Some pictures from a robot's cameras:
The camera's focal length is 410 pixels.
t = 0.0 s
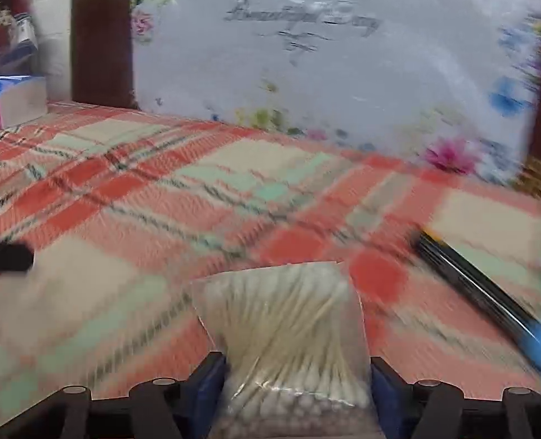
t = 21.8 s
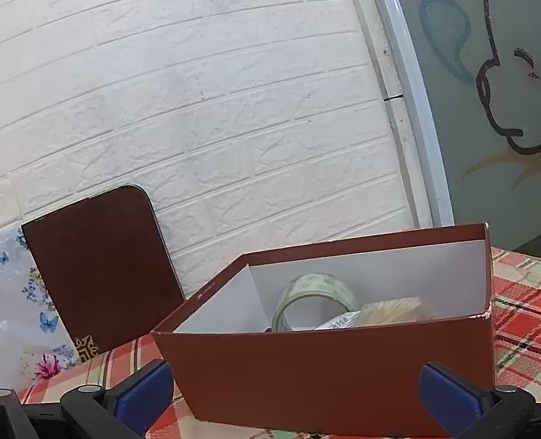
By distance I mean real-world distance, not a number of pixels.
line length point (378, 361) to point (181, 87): 55.2 cm.
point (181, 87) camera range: 64.5 cm.
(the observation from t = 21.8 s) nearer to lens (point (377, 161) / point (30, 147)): Point (30, 147).
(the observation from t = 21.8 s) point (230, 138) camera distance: 67.7 cm.
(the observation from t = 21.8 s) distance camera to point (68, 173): 59.7 cm.
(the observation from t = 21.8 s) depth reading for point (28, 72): 55.9 cm.
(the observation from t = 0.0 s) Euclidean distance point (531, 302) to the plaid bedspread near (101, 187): 33.0 cm.
